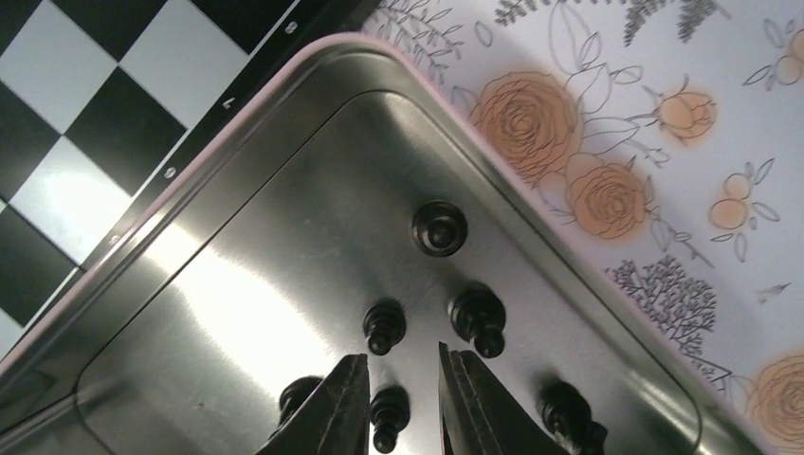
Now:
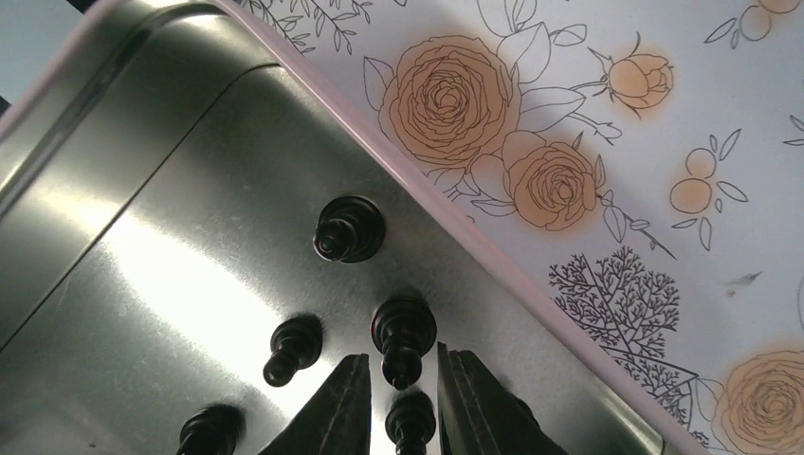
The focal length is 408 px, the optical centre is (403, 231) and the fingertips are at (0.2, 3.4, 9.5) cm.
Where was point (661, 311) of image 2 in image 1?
[699, 313]
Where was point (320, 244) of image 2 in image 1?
[433, 235]
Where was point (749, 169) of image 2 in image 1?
[781, 193]
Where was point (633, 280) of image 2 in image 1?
[675, 284]
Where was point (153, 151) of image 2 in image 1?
[262, 173]
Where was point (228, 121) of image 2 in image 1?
[340, 133]
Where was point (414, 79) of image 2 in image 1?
[495, 106]
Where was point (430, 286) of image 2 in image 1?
[502, 280]
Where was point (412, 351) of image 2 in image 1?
[497, 329]
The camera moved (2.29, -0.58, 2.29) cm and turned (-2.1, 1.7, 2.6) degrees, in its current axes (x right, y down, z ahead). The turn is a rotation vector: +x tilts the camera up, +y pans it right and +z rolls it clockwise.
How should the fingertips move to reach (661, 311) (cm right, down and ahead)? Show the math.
In image 1: (699, 313)
Lens distortion: small
Corrected for the turn = (699, 313) rotated by (2.1, -1.7, -2.6) degrees = (682, 283)
Shift in y = 283 - 311 = -28 px
Pixels from centre = 283 - 231 = 52 px
Depth = (focal length * move down - pixels from centre * move ahead) / shift = (408 * (-0.58) - 52 * 2.29) / (-28) = (-236.64 - 119.08) / (-28) = -355.72 / (-28) = 12.7 cm
Right of the camera = (x - centre x) * depth / focal length = (661 - 403) * 12.7 / 408 = 8.0 cm
Down from the camera = (y - centre y) * depth / focal length = (311 - 231) * 12.7 / 408 = 2.5 cm
From the fingertips = (right, down, depth) - fingertips = (8.0, 2.5, 12.7) - (0.2, 3.4, 9.5) = (7.8, -0.9, 3.2) cm
Would the fingertips close on that exact spot? no
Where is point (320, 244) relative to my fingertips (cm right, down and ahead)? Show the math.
In image 1: (433, 235)
Lens distortion: small
Corrected for the turn = (433, 235) rotated by (2.1, -1.7, -2.6) degrees = (421, 219)
Shift in x = 421 - 320 = 101 px
Pixels from centre = 421 - 403 = 18 px
Depth = (focal length * move right - pixels from centre * move ahead) / shift = (408 * 2.29 - 18 * 2.29) / 101 = (934.32 - 41.22) / 101 = 893.1 / 101 = 8.8 cm
Right of the camera = (x - centre x) * depth / focal length = (320 - 403) * 8.8 / 408 = -1.8 cm
Down from the camera = (y - centre y) * depth / focal length = (244 - 231) * 8.8 / 408 = 0.3 cm
From the fingertips = (right, down, depth) - fingertips = (-1.8, 0.3, 8.8) - (0.2, 3.4, 9.5) = (-2.0, -3.1, -0.7) cm
Would the fingertips close on that exact spot? no
